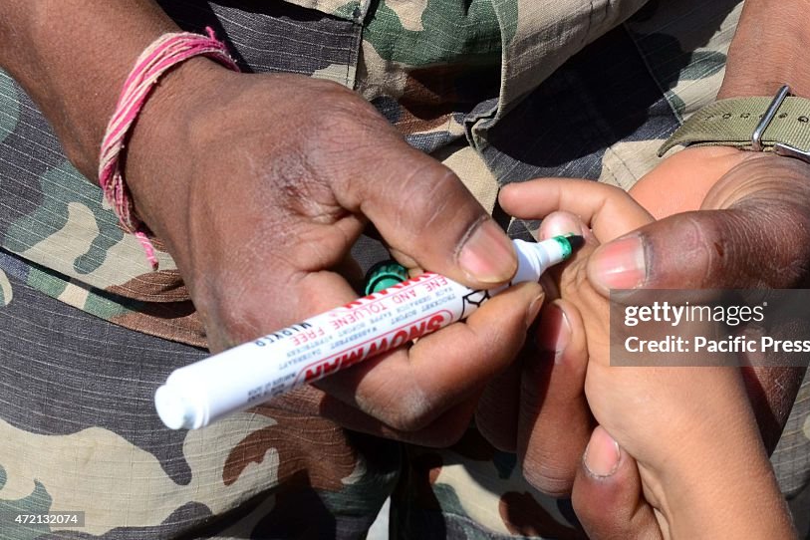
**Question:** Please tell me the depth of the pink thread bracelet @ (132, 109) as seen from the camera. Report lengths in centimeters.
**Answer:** about 46.3 centimeters

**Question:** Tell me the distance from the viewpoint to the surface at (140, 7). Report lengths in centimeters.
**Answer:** about 47.2 centimeters

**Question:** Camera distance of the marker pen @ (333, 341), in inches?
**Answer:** about 17.1 inches

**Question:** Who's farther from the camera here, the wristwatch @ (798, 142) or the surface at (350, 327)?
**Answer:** the wristwatch @ (798, 142)

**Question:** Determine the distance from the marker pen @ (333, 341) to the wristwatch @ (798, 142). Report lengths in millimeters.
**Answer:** about 182 millimeters

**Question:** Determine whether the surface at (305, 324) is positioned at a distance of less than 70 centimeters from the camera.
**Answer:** yes

